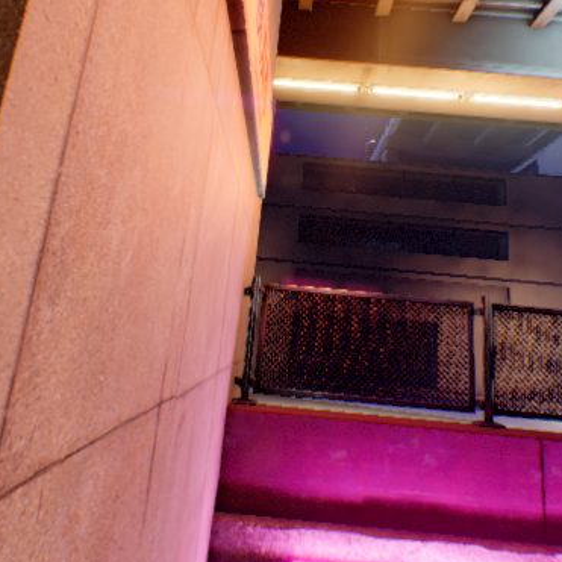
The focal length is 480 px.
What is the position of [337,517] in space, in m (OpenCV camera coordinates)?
(0.50, 2.06, 4.75)

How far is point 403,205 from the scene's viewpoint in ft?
86.0

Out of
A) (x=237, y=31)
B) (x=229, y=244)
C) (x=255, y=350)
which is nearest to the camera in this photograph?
(x=237, y=31)

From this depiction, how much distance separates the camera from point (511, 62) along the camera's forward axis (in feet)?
33.4

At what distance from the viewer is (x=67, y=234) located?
98 cm

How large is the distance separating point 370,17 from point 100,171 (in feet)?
36.6

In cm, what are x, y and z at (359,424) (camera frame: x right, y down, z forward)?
(74, 130, 483)

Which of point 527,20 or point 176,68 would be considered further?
point 527,20

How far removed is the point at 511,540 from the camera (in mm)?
4727

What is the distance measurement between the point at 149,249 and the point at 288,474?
3.72 m

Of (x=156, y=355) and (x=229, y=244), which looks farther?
(x=229, y=244)

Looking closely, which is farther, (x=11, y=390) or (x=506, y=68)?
(x=506, y=68)

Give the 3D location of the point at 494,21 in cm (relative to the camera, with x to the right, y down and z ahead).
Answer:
(489, -593, 1028)

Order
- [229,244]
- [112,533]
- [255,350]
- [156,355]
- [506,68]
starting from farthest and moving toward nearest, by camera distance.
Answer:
1. [255,350]
2. [506,68]
3. [229,244]
4. [156,355]
5. [112,533]

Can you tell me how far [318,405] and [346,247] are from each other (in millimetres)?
13853

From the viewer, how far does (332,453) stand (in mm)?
4802

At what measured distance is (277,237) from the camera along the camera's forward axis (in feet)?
85.3

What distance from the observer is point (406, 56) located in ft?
33.4

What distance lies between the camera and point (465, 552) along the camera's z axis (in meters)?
4.52

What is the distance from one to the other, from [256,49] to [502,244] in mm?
26312

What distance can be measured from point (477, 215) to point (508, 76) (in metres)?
16.9

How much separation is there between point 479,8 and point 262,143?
28.1 feet

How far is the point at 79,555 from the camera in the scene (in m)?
1.32
